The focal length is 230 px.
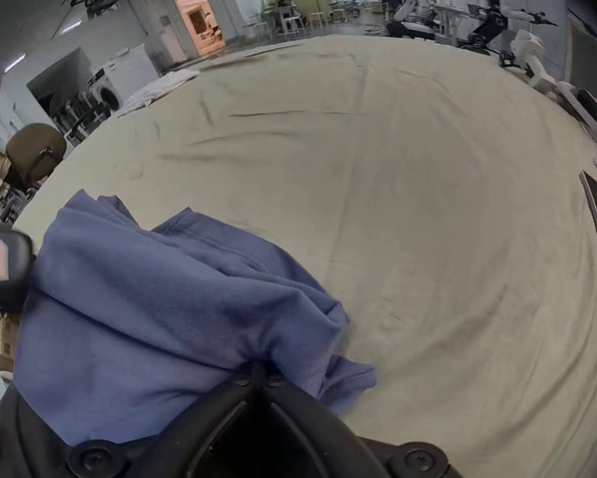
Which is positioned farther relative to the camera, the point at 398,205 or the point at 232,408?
the point at 398,205

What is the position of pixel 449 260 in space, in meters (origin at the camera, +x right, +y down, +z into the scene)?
(0.083, 0.010, 0.112)

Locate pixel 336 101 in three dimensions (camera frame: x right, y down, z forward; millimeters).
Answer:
(47, -154, 235)

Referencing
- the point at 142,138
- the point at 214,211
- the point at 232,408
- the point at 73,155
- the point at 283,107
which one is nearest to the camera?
the point at 232,408

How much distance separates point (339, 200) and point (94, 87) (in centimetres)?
313.2

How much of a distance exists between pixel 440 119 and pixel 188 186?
0.250m

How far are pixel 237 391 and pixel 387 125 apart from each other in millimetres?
226

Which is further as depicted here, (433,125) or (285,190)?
(433,125)

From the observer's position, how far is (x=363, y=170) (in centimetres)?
16.0

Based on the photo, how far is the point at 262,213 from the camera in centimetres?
14.9

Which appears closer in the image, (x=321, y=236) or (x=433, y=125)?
(x=321, y=236)

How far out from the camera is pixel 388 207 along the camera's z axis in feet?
0.451

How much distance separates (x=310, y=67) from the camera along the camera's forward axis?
0.338m

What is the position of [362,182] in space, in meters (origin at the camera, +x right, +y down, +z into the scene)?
(0.044, -0.038, 0.153)

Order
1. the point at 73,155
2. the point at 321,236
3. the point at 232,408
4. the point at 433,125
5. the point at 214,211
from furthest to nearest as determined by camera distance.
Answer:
the point at 73,155, the point at 433,125, the point at 214,211, the point at 321,236, the point at 232,408

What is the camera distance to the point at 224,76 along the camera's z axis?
1.386 feet

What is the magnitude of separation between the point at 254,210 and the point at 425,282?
0.364 ft

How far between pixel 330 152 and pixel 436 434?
191 millimetres

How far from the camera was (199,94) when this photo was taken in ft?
1.204

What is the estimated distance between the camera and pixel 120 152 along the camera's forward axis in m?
0.298

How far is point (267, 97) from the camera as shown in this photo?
27.4 cm

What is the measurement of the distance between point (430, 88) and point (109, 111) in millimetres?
1527

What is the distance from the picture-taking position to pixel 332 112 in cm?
21.8
